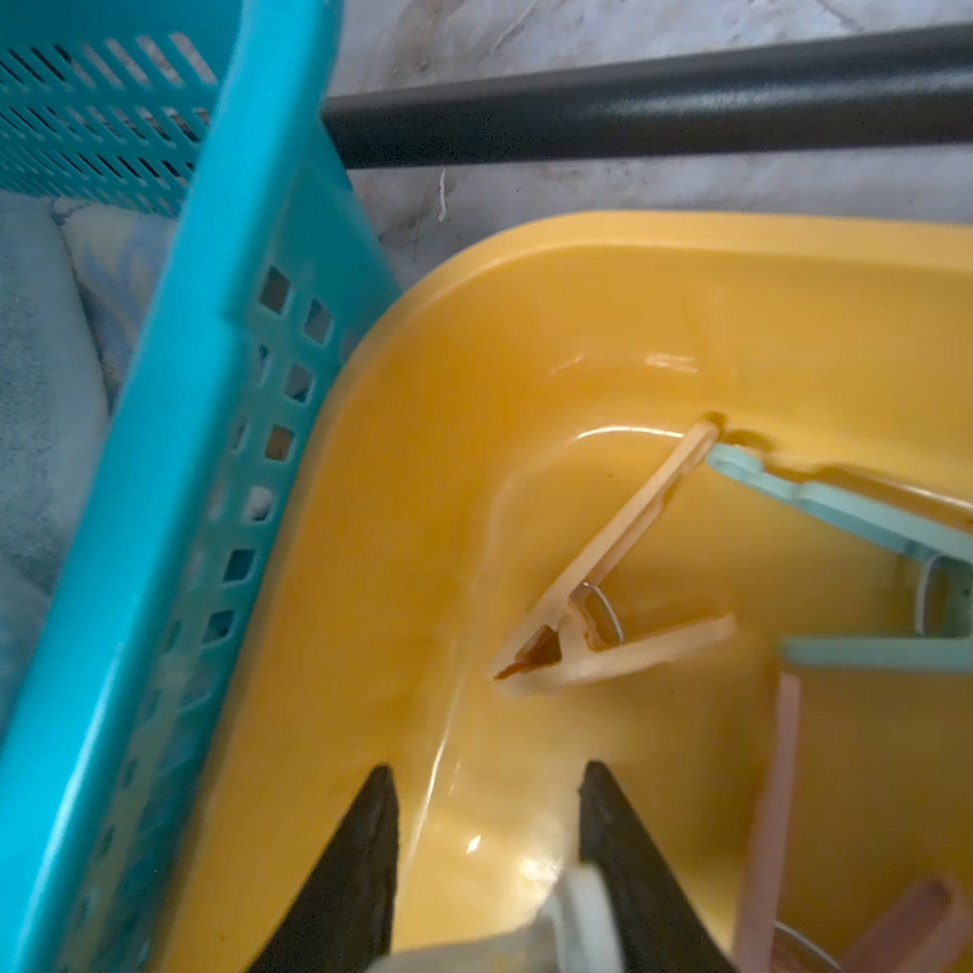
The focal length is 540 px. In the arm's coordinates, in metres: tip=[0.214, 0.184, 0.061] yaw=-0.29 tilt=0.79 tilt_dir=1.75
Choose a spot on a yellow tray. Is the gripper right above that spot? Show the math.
Yellow tray: at (816, 296)
Spot straight below the gripper: (565, 743)
Error right in the picture ≈ 0.056 m
Error up in the picture ≈ 0.072 m
Picture right, in the arm's axes = (cos(yaw), sin(yaw)) = (cos(-0.29), sin(-0.29)) = (0.958, -0.286)
Picture up, in the arm's axes = (-sin(yaw), cos(yaw)) = (0.286, 0.958)
Move = error right · picture right + error up · picture up = 0.056 · (0.958, -0.286) + 0.072 · (0.286, 0.958) = (0.074, 0.053) m
New position = tip + move = (0.214, 0.184) + (0.074, 0.053) = (0.288, 0.237) m
Length of the move = √(0.074² + 0.053²) = 0.091 m
Lined up (within 0.02 m)? 0.091 ≥ 0.02, so no
